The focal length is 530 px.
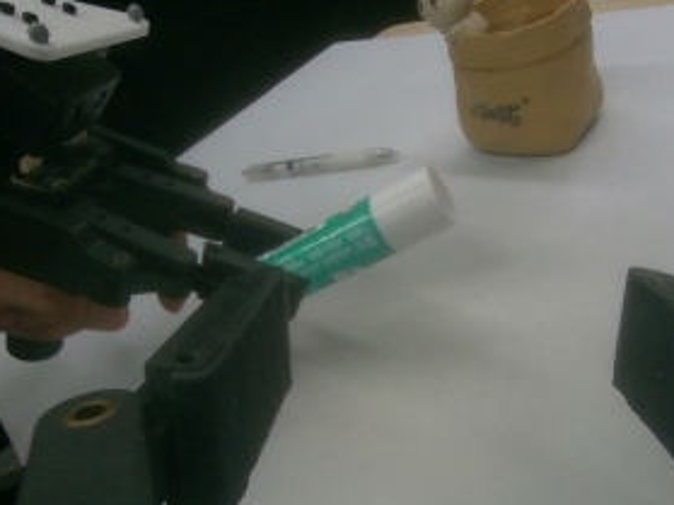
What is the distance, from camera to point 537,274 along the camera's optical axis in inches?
9.06

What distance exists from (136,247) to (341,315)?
0.105m

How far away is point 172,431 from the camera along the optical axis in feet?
0.228

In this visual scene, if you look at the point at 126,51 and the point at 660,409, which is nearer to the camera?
the point at 660,409

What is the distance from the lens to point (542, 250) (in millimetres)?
240

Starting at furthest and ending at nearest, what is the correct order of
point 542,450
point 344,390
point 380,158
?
point 380,158 → point 344,390 → point 542,450

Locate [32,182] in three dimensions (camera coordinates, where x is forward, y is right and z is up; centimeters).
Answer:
(20.3, -10.7, 2.5)

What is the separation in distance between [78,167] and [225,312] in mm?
165

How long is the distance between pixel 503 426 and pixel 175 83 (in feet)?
4.220

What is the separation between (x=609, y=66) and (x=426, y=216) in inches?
9.72

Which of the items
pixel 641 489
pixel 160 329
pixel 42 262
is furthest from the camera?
pixel 160 329

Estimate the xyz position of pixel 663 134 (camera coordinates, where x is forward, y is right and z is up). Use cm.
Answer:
(26.7, 17.8, 6.5)

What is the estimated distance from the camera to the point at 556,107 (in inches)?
10.74

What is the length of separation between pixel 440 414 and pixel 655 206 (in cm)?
14.1

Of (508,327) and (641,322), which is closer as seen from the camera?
(641,322)

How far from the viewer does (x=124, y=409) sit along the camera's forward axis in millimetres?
67

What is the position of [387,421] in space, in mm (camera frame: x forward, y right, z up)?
(205, 20, -67)

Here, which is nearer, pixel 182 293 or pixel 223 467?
pixel 223 467

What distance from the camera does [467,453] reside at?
0.179 m

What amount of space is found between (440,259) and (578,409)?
11.1 centimetres

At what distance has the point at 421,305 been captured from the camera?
247 mm

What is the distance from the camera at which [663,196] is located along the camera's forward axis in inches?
9.13

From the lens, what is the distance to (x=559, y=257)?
9.14 inches
